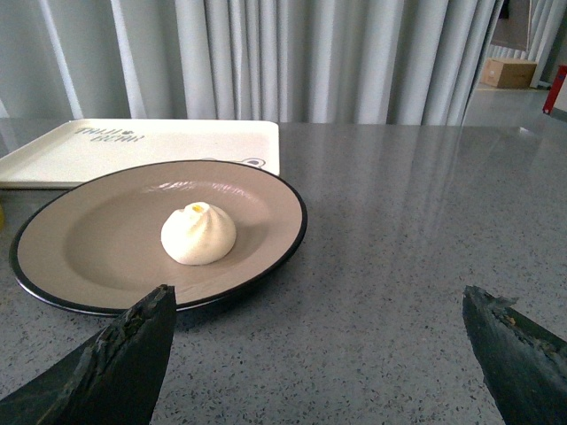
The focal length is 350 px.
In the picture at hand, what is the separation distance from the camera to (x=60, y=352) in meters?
0.23

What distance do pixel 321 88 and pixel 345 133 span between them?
4.21 inches

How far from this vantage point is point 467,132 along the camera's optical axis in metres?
0.68

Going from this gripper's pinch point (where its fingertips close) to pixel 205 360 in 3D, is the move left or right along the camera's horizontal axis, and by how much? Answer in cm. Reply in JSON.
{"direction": "left", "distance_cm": 5.9}

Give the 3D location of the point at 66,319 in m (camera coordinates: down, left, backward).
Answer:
(0.075, 0.160, -0.257)

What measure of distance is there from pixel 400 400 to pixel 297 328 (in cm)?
8.0

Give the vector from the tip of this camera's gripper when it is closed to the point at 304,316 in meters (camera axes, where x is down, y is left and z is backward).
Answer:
(0.052, -0.007, -0.163)

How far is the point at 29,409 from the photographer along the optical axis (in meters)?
0.06

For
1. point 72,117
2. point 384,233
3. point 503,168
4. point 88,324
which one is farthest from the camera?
point 72,117

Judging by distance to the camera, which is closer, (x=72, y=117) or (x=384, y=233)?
(x=384, y=233)

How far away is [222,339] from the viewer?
0.798ft

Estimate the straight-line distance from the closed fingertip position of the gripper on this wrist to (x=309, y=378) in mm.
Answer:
142

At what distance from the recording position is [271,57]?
25.33 inches

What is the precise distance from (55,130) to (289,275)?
52.4cm

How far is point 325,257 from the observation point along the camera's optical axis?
0.33 metres

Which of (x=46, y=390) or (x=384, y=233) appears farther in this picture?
(x=384, y=233)

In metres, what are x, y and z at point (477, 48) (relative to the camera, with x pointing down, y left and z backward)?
(-0.307, -0.351, -0.635)

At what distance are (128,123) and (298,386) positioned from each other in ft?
1.98

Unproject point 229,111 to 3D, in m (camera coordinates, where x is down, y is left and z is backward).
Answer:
(-0.212, 0.110, -0.704)

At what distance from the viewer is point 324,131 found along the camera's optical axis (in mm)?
672

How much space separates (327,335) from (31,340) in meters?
0.20

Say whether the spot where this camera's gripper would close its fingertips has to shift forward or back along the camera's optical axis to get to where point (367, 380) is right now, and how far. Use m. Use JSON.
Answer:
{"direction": "forward", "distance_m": 0.118}

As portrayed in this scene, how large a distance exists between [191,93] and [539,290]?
2.070 feet

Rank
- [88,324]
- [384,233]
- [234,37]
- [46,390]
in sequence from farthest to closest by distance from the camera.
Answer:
[234,37]
[384,233]
[88,324]
[46,390]

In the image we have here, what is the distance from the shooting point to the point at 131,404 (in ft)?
0.25

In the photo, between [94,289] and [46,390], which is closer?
[46,390]

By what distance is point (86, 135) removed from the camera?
61.5 cm
